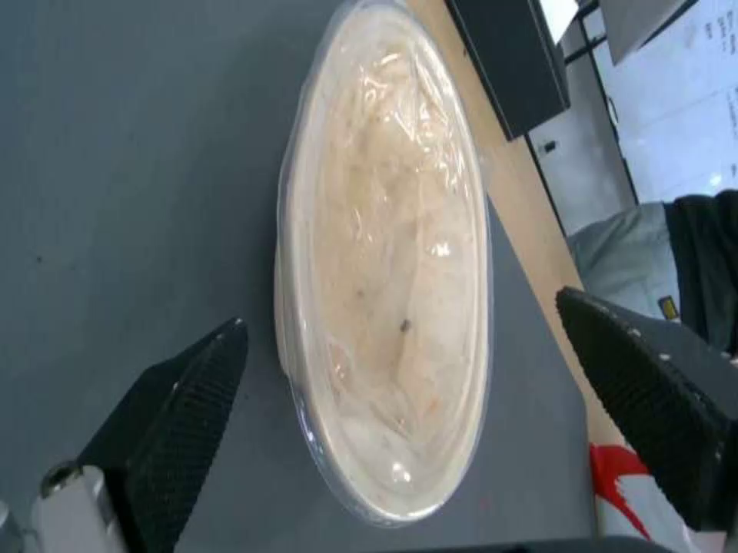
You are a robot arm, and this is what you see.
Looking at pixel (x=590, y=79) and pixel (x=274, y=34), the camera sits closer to pixel (x=274, y=34).
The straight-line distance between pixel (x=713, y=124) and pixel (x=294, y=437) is 270.2 cm.
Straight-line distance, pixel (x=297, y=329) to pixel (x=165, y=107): 9.7 cm.
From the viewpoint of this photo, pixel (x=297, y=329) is 11.1 cm away.
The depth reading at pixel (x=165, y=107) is 15.0 cm.
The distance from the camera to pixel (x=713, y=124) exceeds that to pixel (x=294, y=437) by 180.1 cm.
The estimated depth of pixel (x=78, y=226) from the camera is 11.9 cm.
